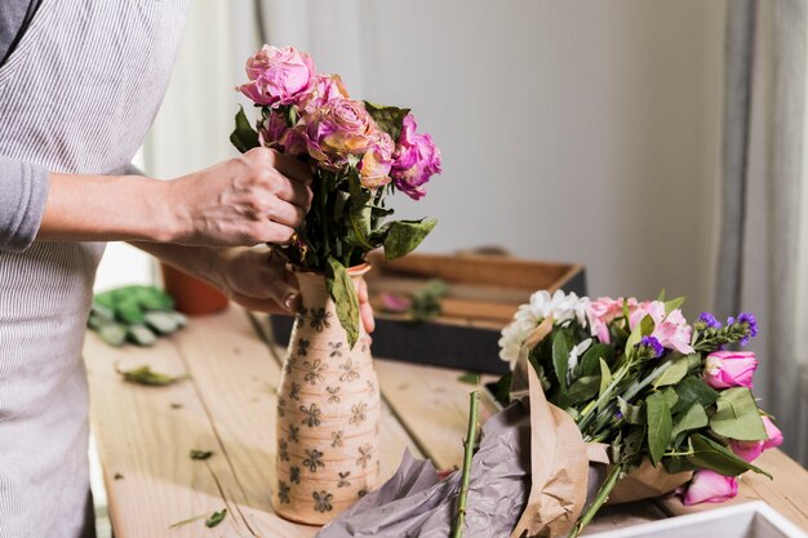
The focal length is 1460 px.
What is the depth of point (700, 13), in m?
1.897
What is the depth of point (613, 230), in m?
2.022
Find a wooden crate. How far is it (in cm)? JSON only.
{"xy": [460, 306], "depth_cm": 154.2}
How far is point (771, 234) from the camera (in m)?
1.565
